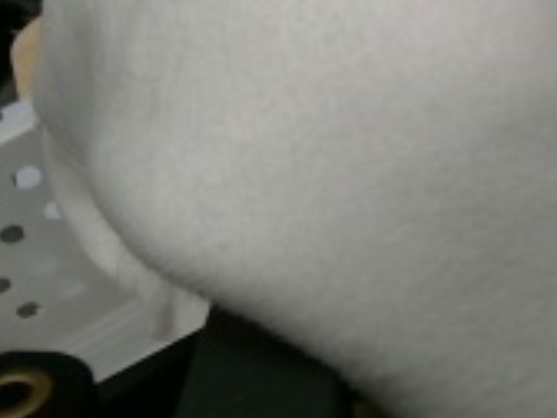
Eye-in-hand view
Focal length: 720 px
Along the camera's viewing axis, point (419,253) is 6.1 cm out.
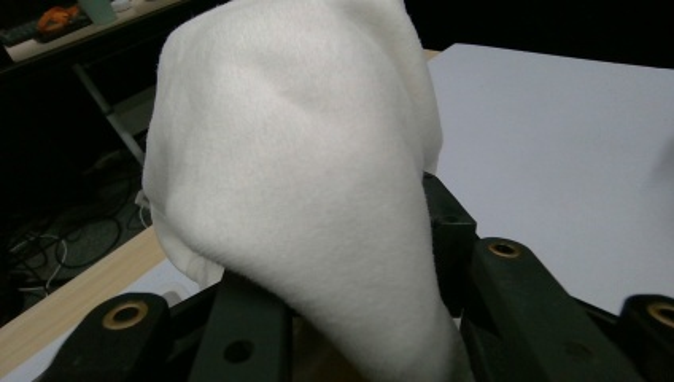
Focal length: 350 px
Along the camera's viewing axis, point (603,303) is 25.9 cm out.
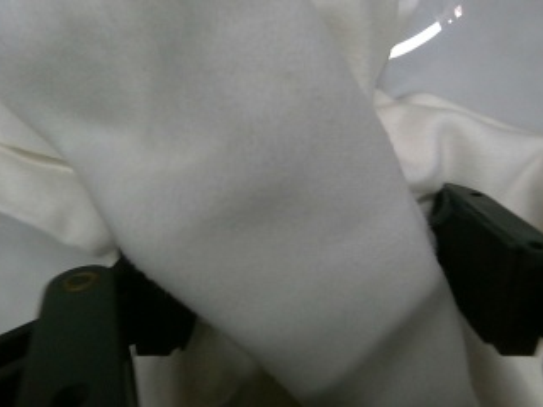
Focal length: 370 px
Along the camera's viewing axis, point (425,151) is 8.7 cm out.
